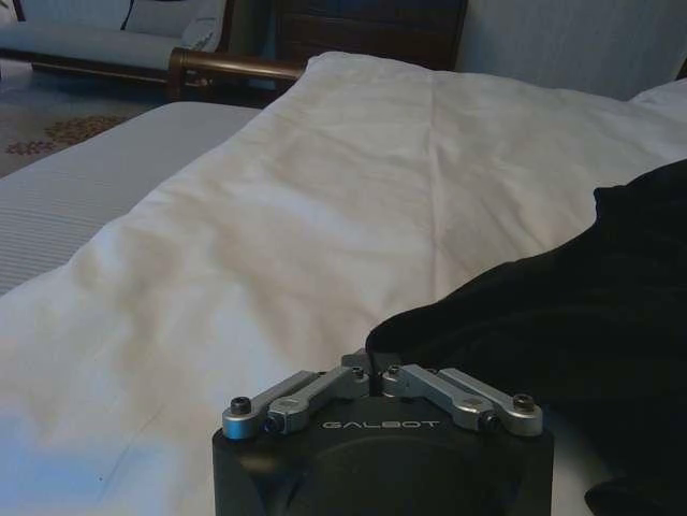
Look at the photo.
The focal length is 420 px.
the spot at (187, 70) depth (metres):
1.42
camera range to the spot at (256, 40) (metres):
2.83
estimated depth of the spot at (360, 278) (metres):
0.31
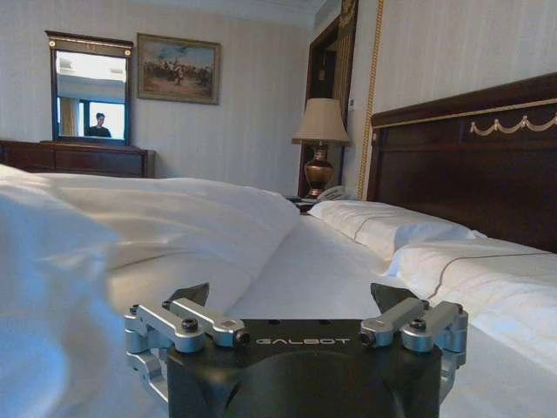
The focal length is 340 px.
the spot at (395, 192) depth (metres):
1.87
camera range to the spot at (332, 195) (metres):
2.25
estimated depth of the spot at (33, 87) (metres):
3.18
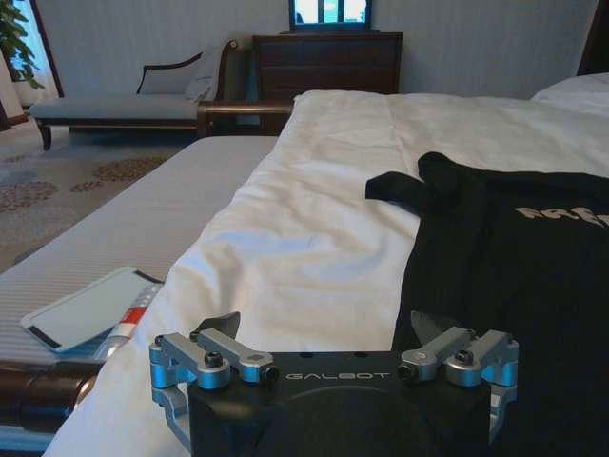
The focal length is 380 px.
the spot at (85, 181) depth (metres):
2.54
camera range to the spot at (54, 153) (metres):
3.14
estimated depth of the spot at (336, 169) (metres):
0.68
